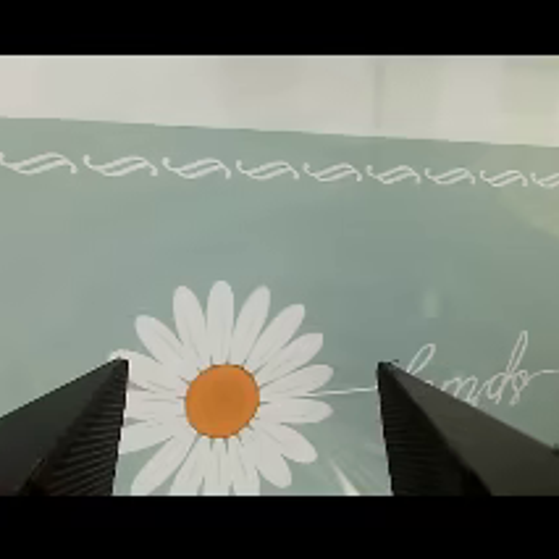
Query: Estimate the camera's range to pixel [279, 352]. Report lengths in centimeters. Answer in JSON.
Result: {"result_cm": 31.7}
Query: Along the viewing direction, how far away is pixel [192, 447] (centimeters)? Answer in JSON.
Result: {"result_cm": 30.5}
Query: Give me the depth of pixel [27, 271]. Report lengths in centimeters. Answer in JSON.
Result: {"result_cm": 27.0}
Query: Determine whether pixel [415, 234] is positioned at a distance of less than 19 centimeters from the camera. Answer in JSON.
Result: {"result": false}
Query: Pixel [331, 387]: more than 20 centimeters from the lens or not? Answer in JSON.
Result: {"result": true}
